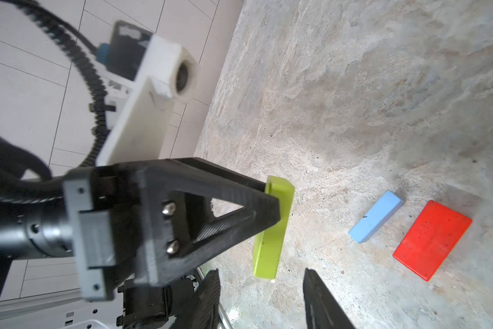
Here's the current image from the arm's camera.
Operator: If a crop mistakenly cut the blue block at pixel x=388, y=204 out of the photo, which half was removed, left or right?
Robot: Right
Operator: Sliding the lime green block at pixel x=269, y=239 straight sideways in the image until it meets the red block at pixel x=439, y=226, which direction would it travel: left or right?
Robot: Right
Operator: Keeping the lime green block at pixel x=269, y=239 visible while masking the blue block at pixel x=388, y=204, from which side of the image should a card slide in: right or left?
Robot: Right
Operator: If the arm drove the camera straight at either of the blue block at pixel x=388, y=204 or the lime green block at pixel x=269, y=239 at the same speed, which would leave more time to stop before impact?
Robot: The blue block
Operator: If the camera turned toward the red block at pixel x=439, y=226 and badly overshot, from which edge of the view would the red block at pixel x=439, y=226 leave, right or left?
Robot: Left
